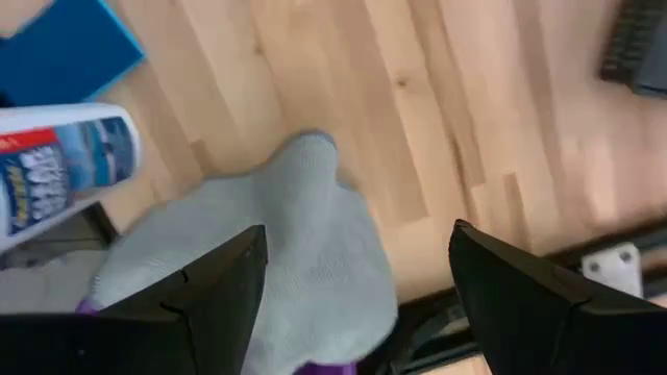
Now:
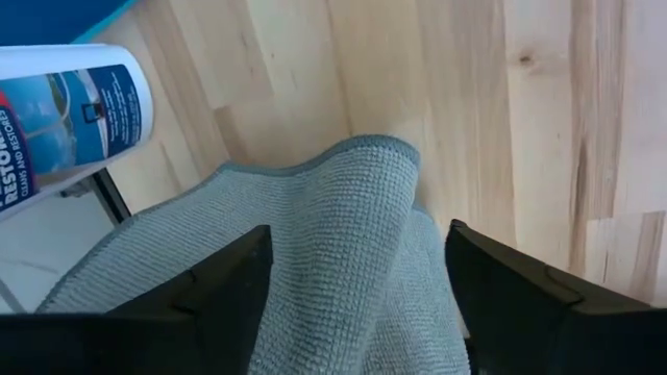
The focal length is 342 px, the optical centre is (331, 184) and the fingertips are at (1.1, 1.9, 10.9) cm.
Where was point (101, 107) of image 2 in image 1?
[110, 145]
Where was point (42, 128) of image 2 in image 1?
[76, 158]
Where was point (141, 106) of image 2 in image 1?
[133, 146]
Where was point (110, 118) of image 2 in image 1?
[116, 153]
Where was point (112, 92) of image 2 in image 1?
[115, 135]
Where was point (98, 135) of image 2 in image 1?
[108, 166]
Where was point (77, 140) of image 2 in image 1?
[96, 168]
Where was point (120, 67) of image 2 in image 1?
[118, 118]
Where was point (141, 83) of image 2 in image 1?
[133, 130]
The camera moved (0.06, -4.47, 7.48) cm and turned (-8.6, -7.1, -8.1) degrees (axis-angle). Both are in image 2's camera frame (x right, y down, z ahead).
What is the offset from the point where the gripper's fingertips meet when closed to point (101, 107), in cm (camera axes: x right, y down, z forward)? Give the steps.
Match in image 1: (110, 145)
Lens distortion: small
Without the rotation = (110, 145) rotated by (8.6, 7.1, 8.1) degrees = (170, 69)
Parallax in x = 170 - 101 = 69 px
Pixels from centre = 170 - 331 = -161 px
Depth = (focal length · move right - pixels from centre · move ahead) / parallax = (342 · 0.06 - (-161) · 7.48) / 69 = (20.52 - (-1204.28)) / 69 = 1224.8 / 69 = 17.8 cm
Right of the camera ≈ -12.2 cm
Down from the camera ≈ -4.0 cm
Offset = (right, down, depth) - fingertips = (-12.2, -4.0, 17.8) - (1.1, 1.9, 10.9) = (-13.3, -5.9, 6.9) cm
Between the fingers? no
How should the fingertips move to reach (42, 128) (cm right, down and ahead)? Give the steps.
Match in image 1: (76, 158)
Lens distortion: small
Without the rotation = (76, 158) rotated by (8.6, 7.1, 8.1) degrees = (140, 78)
Parallax in x = 140 - 42 = 98 px
Pixels from centre = 140 - 331 = -191 px
Depth = (focal length · move right - pixels from centre · move ahead) / parallax = (342 · 0.06 - (-191) · 7.48) / 98 = (20.52 - (-1428.68)) / 98 = 1449.2 / 98 = 14.8 cm
Right of the camera ≈ -12.7 cm
Down from the camera ≈ -2.5 cm
Offset = (right, down, depth) - fingertips = (-12.7, -2.5, 14.8) - (1.1, 1.9, 10.9) = (-13.8, -4.4, 3.9) cm
Between the fingers? no
